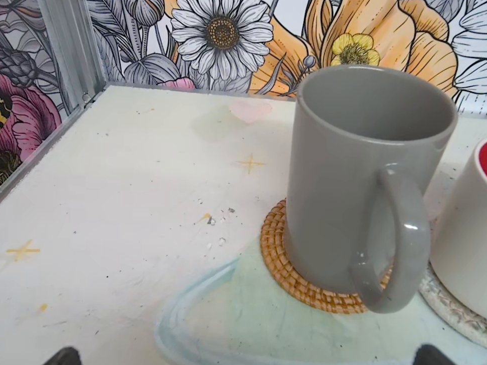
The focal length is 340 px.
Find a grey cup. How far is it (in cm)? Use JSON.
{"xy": [362, 177], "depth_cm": 15.7}
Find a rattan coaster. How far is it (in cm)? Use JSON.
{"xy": [305, 287], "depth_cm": 22.5}
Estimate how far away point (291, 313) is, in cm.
21.7
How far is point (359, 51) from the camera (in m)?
0.417
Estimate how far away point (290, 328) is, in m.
0.210
